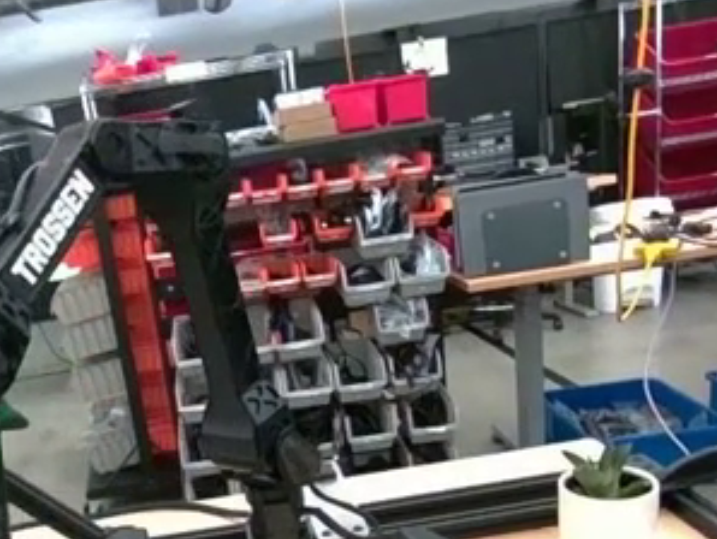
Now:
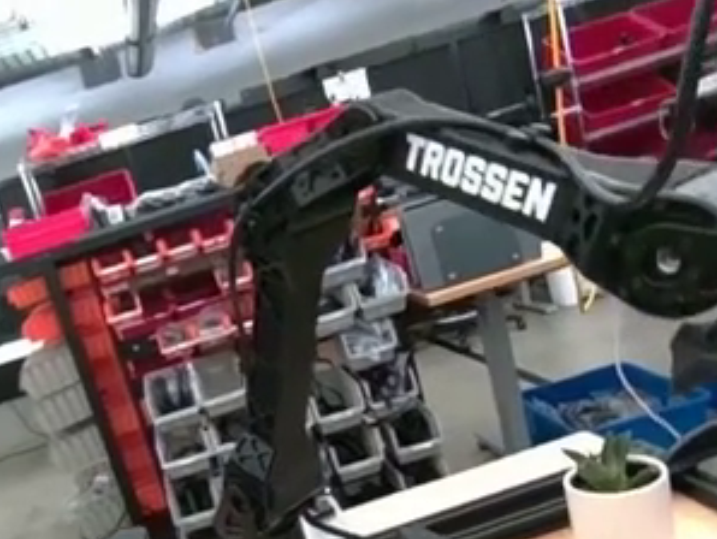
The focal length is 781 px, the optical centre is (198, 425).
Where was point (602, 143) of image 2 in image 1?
[676, 151]
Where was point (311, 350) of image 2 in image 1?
[343, 317]
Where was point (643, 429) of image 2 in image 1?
[652, 446]
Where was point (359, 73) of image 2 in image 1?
[439, 42]
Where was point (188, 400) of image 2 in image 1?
hidden
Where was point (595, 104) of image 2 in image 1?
[676, 110]
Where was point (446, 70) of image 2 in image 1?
[529, 52]
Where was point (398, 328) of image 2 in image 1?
[432, 309]
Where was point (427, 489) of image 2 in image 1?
[428, 469]
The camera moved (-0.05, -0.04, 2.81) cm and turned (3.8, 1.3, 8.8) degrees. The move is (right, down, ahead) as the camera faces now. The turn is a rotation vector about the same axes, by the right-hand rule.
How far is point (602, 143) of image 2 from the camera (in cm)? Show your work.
Same point in image 1: (676, 151)
Lens distortion: small
Without the rotation = (676, 151) rotated by (-3.8, -1.3, -8.8) degrees = (600, 145)
Parallax in x = 600 - 602 = -2 px, too small to triangulate
Estimated depth ≈ 440.1 cm
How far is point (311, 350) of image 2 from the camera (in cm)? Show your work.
Same point in image 1: (343, 317)
Lens distortion: small
Without the rotation = (343, 317) rotated by (-3.8, -1.3, -8.8) degrees = (310, 350)
Parallax in x = 310 - 311 = -1 px, too small to triangulate
Estimated depth ≈ 59.7 cm
